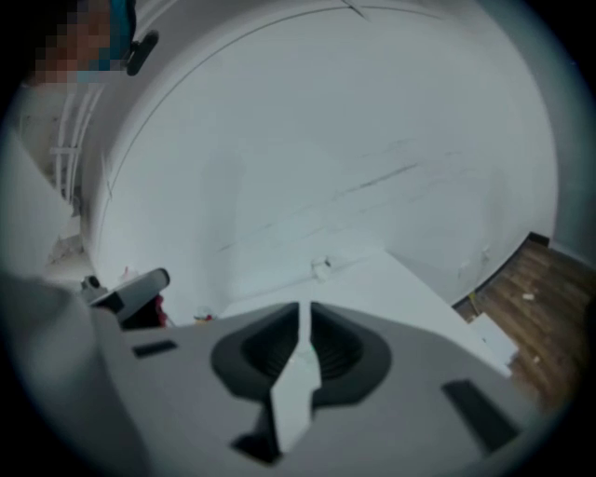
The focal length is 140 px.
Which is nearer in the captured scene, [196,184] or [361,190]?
[361,190]

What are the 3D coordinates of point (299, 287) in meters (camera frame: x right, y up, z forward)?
(-0.006, -0.242, 0.616)

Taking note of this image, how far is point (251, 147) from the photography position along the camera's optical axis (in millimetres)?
508

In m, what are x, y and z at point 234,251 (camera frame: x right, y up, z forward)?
(-0.327, -0.082, 0.650)

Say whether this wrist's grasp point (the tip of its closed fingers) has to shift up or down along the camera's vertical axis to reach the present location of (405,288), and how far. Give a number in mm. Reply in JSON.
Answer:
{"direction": "down", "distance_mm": 105}

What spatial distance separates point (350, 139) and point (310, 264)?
1.780 feet

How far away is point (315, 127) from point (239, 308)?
2.973ft

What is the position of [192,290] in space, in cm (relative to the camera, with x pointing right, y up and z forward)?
(-74.0, -38.2, 78.3)

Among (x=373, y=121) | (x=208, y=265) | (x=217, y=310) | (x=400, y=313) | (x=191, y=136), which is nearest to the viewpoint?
(x=400, y=313)

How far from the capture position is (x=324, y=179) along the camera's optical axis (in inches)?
20.37

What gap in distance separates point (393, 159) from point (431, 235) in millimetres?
389

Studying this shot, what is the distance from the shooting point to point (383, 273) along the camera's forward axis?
1.474 feet

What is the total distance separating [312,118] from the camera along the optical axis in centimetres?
45.2

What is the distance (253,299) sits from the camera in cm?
68.9

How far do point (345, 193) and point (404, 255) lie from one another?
403 mm

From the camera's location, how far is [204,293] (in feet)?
2.53

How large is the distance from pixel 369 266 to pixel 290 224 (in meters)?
0.37

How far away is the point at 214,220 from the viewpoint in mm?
616

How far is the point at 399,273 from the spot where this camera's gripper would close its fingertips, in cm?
45.8

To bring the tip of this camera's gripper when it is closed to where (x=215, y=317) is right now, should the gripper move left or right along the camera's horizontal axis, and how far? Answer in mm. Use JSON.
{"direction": "left", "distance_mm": 213}

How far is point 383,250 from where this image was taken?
56.8cm

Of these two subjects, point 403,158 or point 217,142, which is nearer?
point 403,158

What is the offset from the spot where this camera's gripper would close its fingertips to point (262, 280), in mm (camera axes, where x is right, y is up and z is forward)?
(-189, -183, 573)

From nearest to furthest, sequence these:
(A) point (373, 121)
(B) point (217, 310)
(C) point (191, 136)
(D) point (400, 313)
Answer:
(D) point (400, 313), (A) point (373, 121), (C) point (191, 136), (B) point (217, 310)

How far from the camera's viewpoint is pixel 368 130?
17.26 inches

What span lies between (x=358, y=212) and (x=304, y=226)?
0.757 feet
